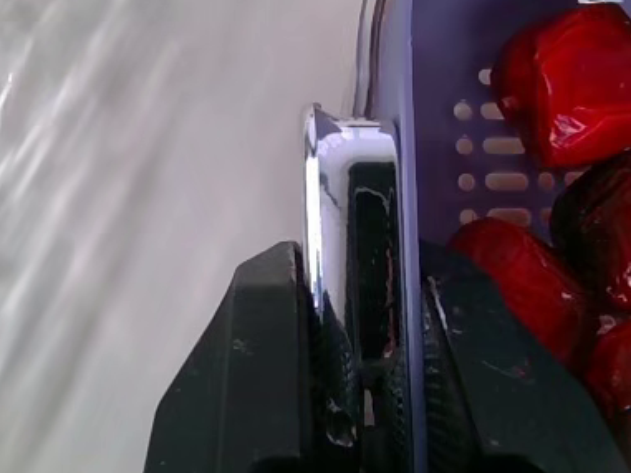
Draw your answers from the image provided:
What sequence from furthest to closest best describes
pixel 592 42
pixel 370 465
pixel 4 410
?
pixel 4 410
pixel 592 42
pixel 370 465

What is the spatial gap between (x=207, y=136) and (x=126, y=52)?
0.031 m

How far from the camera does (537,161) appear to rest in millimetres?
136

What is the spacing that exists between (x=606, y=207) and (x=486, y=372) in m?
0.076

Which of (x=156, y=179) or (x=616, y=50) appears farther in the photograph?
(x=156, y=179)

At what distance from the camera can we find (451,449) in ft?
0.209

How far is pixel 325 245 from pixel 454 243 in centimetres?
6.8

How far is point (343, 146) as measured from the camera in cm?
7.1

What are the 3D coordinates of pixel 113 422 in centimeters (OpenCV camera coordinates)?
(-5.1, 4.7, 16.4)

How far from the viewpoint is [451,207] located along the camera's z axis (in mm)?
147

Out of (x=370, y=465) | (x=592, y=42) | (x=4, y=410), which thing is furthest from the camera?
(x=4, y=410)

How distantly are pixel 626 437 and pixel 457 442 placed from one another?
0.246 feet

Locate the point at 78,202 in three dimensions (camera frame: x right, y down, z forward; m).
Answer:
(-0.061, -0.009, 0.165)

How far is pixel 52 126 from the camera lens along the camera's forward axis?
0.165 metres

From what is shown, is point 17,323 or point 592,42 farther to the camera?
point 17,323

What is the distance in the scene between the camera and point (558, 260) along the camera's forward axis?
0.131 m

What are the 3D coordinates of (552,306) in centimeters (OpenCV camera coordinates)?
(4.4, 1.3, 12.4)

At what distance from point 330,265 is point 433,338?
0.014 meters

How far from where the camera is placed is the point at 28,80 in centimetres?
16.4

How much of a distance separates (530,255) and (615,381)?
0.090 feet

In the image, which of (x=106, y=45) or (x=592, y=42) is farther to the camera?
(x=106, y=45)

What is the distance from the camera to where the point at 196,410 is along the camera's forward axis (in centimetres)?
6.4

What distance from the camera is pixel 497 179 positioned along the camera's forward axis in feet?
0.477
